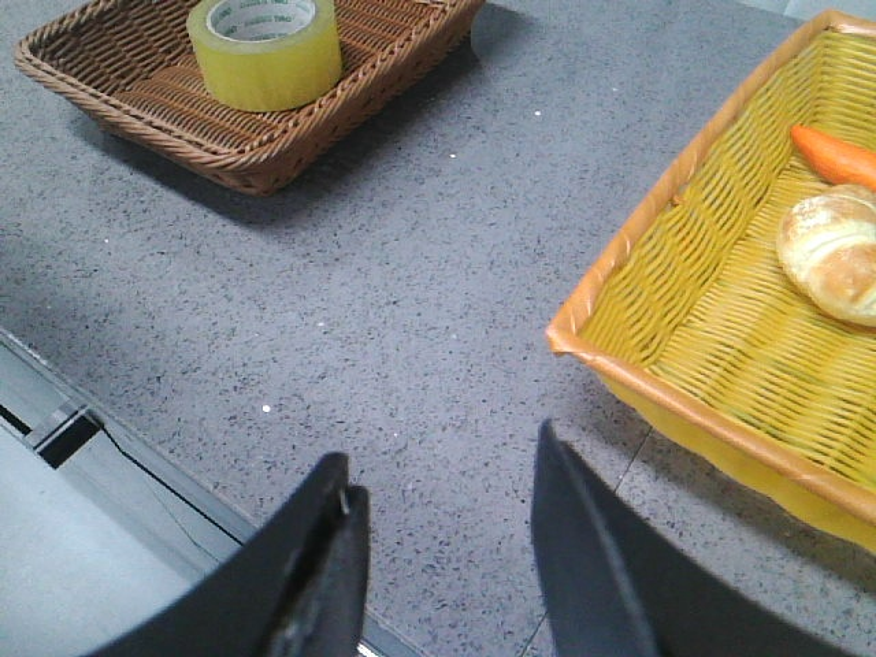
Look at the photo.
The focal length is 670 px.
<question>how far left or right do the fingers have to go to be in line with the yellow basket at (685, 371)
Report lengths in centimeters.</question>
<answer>Estimate: 12.9 centimeters to the right.</answer>
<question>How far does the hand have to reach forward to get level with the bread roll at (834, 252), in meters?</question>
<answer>0.260 meters from the fingertips.</answer>
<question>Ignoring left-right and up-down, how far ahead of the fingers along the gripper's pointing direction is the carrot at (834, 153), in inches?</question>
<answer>Something like 14.2 inches.</answer>
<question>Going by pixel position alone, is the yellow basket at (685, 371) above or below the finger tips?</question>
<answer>In the camera image, the yellow basket at (685, 371) is above the finger tips.</answer>
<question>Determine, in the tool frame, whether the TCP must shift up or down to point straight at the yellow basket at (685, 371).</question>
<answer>It's down in the gripper's frame.</answer>
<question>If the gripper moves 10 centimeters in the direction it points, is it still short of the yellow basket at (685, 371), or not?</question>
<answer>Yes</answer>
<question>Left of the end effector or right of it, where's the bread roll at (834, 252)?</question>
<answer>Pretty sure it's right.</answer>
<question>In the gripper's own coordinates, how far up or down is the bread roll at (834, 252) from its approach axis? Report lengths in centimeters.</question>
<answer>Move 2.8 centimeters down.</answer>
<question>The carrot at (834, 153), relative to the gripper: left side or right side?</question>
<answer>That's right.</answer>
